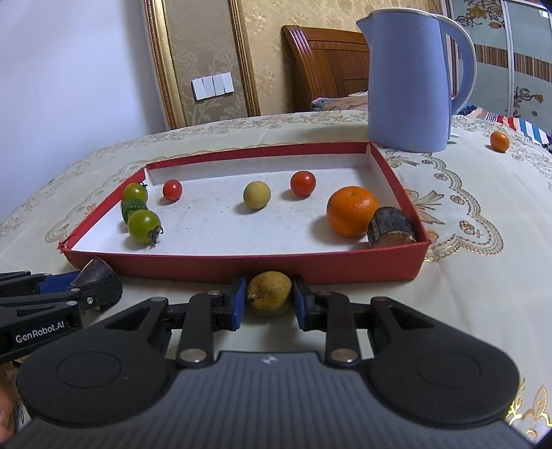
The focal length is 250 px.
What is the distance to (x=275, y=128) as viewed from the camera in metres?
0.52

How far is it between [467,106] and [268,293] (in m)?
2.16

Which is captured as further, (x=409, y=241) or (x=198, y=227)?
(x=198, y=227)

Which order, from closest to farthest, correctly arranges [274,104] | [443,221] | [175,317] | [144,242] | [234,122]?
[175,317], [443,221], [144,242], [234,122], [274,104]

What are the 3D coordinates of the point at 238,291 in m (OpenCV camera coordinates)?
(-0.014, 0.034, 0.116)

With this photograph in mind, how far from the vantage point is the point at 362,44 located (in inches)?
48.39

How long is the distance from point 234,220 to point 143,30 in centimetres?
103.3

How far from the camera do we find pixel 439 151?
33.9 centimetres

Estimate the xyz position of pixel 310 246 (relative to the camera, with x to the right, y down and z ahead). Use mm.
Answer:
(33, 22, 202)

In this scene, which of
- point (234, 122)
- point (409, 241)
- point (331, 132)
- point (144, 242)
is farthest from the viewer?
point (234, 122)

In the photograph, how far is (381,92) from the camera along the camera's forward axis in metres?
0.34

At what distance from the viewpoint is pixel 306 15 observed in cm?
105.0

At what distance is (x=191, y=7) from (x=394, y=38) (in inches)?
35.37

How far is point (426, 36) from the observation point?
0.25m

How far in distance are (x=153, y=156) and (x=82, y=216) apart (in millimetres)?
224

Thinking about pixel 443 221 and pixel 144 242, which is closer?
pixel 443 221

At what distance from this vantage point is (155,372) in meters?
0.05

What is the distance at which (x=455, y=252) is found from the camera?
6.52 inches

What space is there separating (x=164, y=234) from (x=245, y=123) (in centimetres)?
42.7

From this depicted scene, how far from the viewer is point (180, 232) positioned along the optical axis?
0.807ft

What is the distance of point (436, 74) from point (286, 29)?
1019 mm

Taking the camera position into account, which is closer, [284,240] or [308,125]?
[284,240]

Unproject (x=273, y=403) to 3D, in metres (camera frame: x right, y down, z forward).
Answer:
(0.001, 0.037, 0.042)
